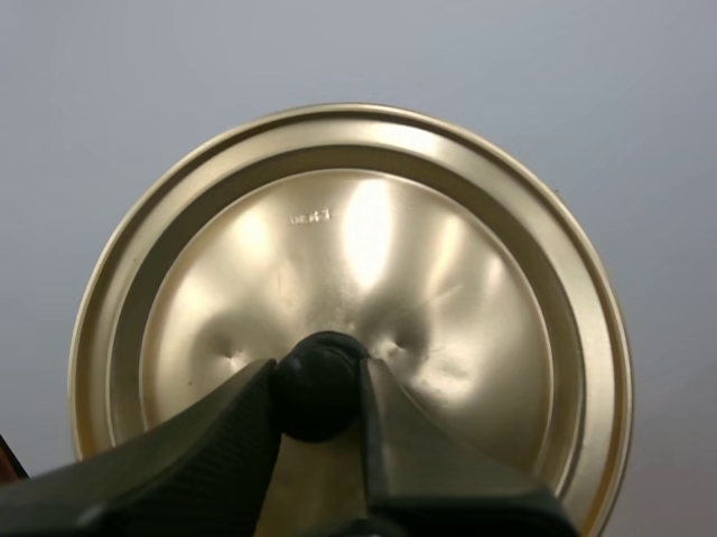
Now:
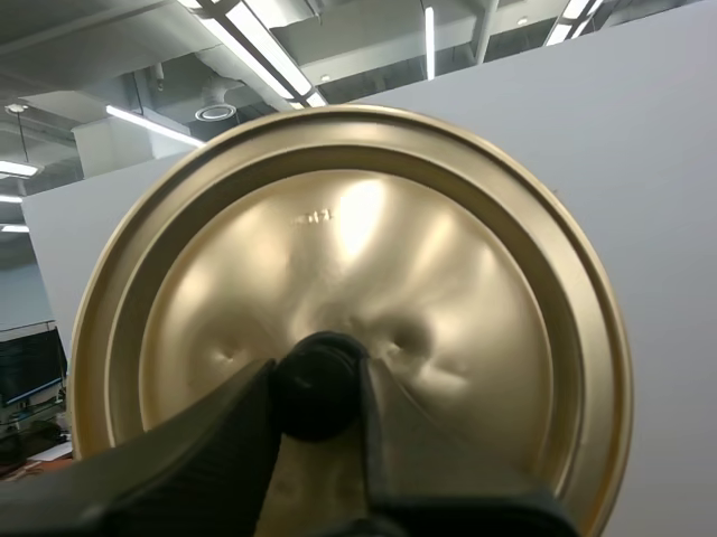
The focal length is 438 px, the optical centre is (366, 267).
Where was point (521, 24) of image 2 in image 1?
out of view
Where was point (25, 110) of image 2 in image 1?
out of view
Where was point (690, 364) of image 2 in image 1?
[643, 227]
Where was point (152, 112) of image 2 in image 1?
out of view
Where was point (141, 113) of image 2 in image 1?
out of view
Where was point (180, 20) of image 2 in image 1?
out of view
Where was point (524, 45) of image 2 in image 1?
out of view
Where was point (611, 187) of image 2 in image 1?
[569, 23]
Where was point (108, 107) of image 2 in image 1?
out of view
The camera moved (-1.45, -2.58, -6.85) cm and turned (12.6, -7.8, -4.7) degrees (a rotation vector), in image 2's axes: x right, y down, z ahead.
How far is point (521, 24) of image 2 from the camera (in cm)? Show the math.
Same point in image 1: out of view, so can't triangulate
Estimated depth: about 333.4 cm
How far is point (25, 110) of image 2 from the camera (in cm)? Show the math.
Same point in image 1: out of view, so can't triangulate
Estimated depth: about 300.9 cm
